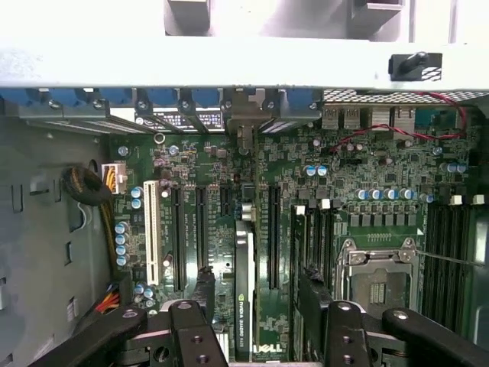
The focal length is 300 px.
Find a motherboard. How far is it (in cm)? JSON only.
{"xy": [291, 202], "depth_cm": 26.2}
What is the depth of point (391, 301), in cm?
27.4
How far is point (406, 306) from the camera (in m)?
0.275
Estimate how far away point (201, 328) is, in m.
0.090
